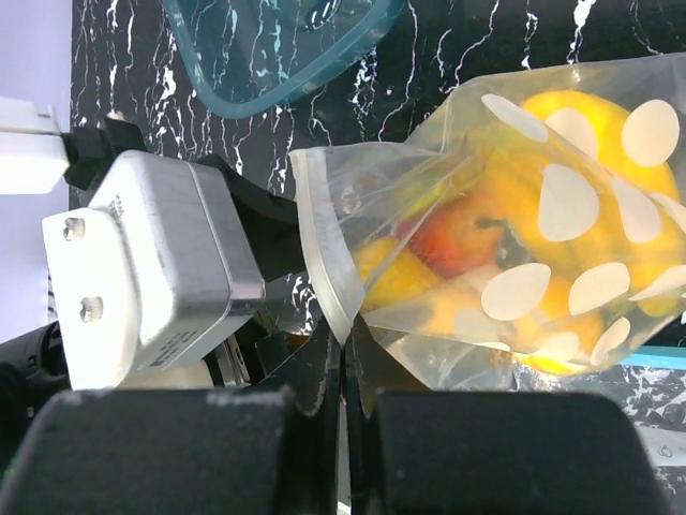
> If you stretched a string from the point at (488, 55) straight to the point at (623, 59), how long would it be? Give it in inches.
4.0
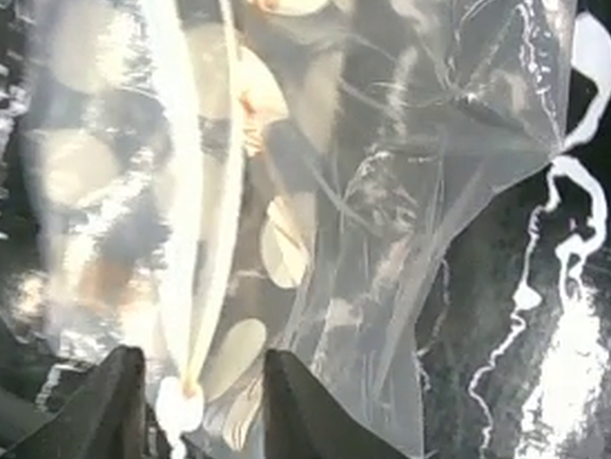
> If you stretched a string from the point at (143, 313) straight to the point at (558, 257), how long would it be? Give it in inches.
5.4
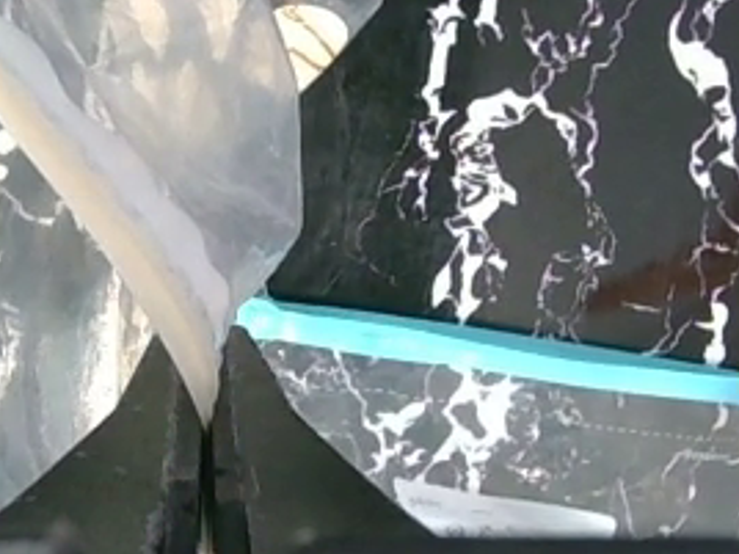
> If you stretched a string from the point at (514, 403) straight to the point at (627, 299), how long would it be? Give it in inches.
2.3
